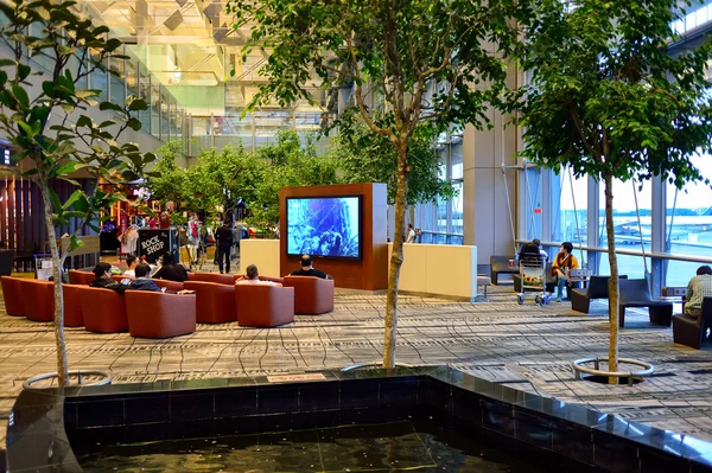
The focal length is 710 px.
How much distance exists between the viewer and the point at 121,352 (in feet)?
27.3

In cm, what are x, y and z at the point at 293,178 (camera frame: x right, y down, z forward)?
(-220, -206, 2500)

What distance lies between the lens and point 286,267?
1650 centimetres

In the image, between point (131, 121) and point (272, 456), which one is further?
point (131, 121)

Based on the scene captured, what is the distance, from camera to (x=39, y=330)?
10344 mm

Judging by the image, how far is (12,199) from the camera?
21.4 m

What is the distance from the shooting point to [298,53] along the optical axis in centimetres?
615

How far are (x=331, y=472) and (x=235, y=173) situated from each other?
21.5 meters

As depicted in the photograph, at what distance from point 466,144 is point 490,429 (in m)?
15.3

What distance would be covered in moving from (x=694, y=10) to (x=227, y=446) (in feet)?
31.8

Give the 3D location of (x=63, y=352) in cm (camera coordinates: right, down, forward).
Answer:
(-232, 92, 561)

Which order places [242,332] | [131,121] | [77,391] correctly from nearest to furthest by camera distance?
[77,391] < [131,121] < [242,332]

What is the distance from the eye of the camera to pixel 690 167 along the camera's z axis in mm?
6555

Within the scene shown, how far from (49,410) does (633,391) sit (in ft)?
15.4

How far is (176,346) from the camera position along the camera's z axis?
870cm

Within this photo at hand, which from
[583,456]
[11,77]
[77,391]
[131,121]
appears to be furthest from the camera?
[11,77]

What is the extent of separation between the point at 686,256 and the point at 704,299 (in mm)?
2729

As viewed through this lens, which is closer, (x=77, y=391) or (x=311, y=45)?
(x=77, y=391)

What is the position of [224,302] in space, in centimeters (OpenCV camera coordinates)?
(-198, 101, 1070)

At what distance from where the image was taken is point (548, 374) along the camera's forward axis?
23.0 feet

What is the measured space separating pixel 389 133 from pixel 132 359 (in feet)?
12.9

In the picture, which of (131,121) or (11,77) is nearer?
(131,121)

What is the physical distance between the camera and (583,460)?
3838mm
